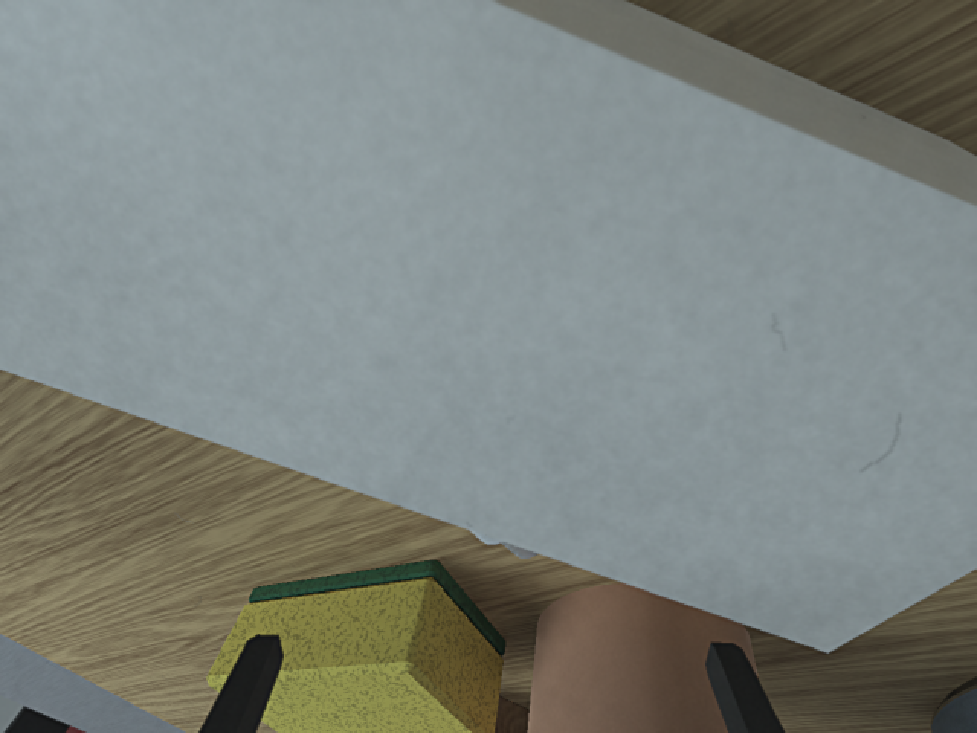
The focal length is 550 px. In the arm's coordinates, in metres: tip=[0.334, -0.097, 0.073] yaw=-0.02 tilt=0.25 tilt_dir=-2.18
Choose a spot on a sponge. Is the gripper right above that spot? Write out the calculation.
Sponge: pixel (374, 652)
Where the gripper would land: (526, 428)
Error right in the image ≈ -0.040 m
Error up in the image ≈ -0.069 m
Image right, in the arm's axes = (cos(yaw), sin(yaw)) = (cos(-0.02), sin(-0.02)) = (1.000, -0.020)
Image up, in the arm's axes = (-sin(yaw), cos(yaw)) = (0.020, 1.000)
Move = error right × image right + error up × image up = -0.040 × (1.000, -0.020) + (-0.069) × (0.020, 1.000) = (-0.041, -0.068) m
Target = tip + move = (0.334, -0.097) + (-0.041, -0.068) = (0.293, -0.165) m
Length of the move = √((-0.041)² + (-0.068)²) = 0.079 m
Lined up (within 0.02 m)? 0.079 ≥ 0.02, so no
